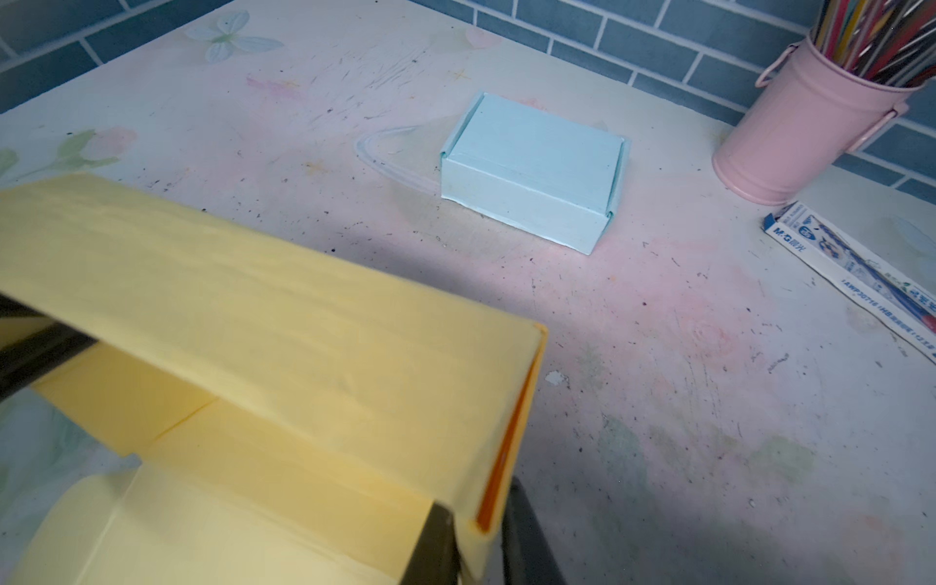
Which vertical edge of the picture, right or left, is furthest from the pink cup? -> left
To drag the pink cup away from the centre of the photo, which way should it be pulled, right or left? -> right
